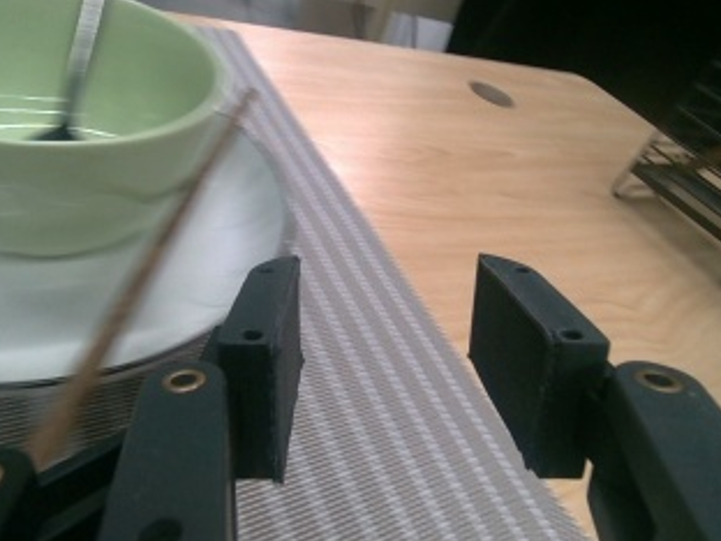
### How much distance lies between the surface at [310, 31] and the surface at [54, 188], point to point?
2131 millimetres

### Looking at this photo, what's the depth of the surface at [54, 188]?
135 millimetres

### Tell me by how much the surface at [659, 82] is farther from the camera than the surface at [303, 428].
1173 millimetres

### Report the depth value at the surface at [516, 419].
85 millimetres

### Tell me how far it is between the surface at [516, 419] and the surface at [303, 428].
106 millimetres

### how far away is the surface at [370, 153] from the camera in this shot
334 millimetres

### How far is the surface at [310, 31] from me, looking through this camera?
2035 millimetres

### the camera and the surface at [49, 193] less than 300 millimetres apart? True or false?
true

